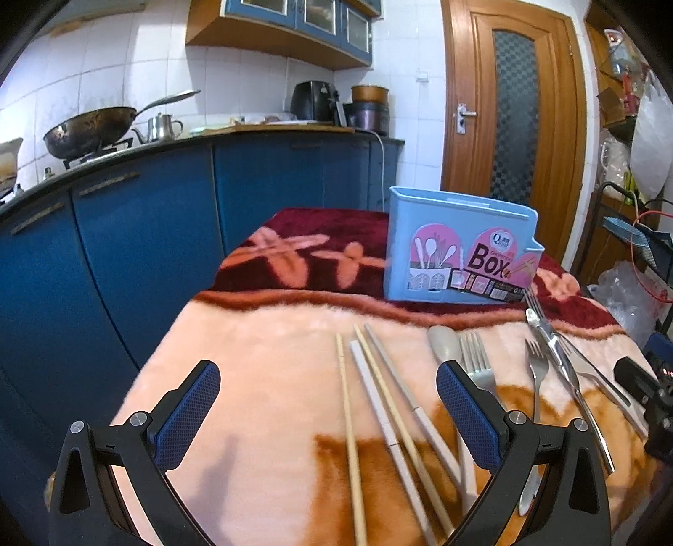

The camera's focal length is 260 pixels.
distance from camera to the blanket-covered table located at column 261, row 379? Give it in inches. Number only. 7
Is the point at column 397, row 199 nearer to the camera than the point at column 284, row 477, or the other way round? point at column 284, row 477
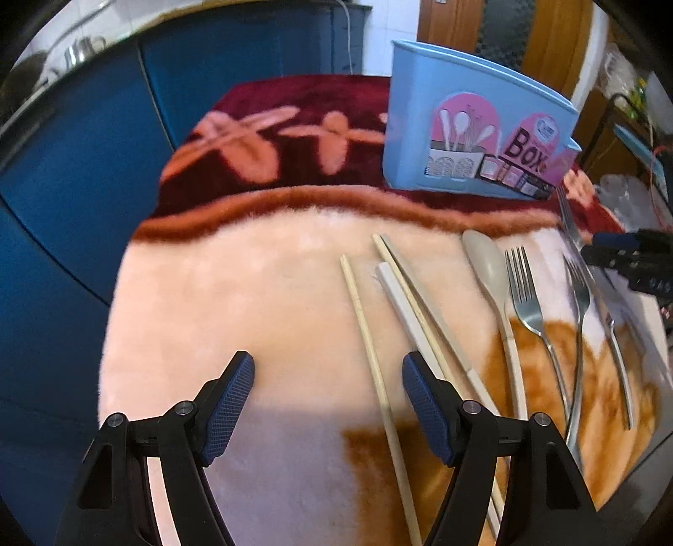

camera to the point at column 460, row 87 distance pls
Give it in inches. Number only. 4
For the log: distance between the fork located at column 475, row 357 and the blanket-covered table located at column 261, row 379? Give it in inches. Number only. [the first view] 7
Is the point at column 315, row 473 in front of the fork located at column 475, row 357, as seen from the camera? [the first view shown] yes
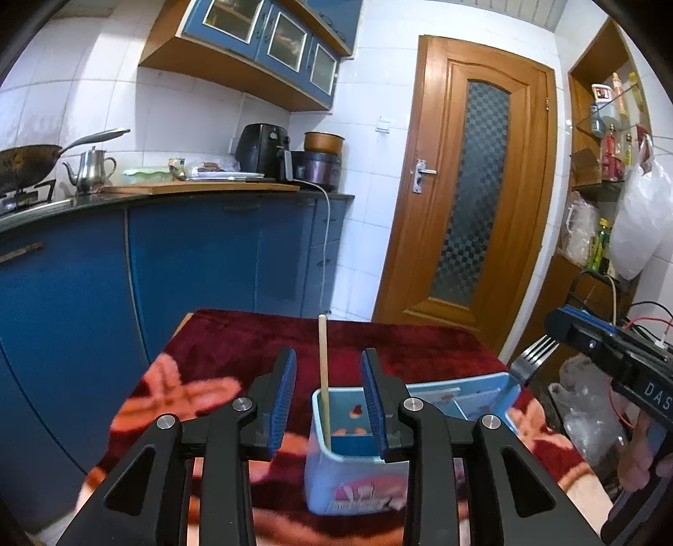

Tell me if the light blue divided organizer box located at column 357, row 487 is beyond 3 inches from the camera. yes
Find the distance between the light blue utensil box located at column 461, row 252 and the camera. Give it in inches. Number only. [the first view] 9
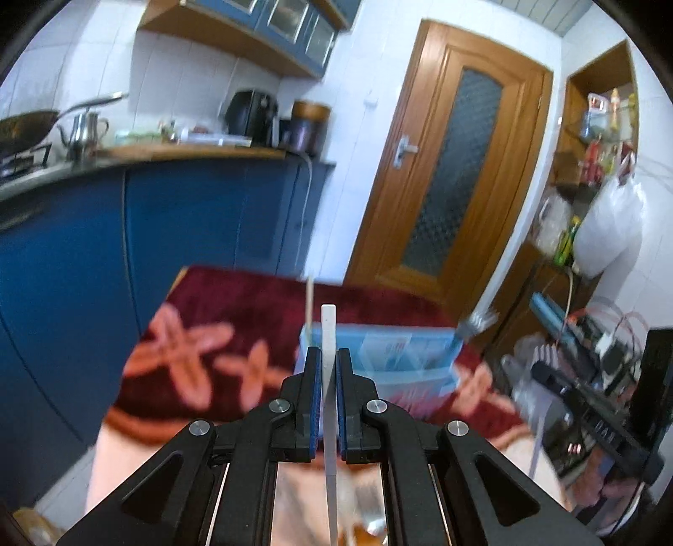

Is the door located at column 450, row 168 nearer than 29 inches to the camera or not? no
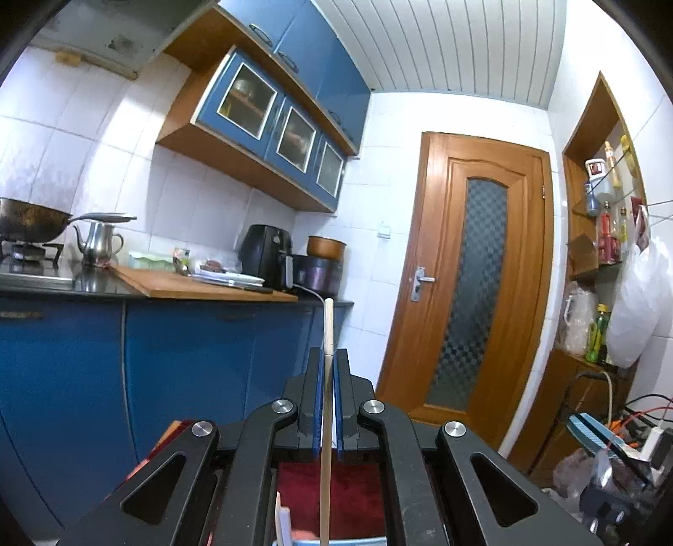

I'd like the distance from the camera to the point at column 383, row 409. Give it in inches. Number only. 3
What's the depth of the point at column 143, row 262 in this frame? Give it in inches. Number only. 30
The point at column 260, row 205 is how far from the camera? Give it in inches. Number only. 56
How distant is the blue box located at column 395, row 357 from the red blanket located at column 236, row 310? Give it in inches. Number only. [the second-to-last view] 10
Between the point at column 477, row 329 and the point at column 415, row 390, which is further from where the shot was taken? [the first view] point at column 477, row 329
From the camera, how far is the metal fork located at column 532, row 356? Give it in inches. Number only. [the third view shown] 7
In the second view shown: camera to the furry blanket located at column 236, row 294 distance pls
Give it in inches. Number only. 5
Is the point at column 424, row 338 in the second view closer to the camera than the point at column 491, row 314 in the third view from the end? yes
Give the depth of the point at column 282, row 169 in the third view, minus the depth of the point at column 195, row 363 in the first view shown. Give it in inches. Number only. 34
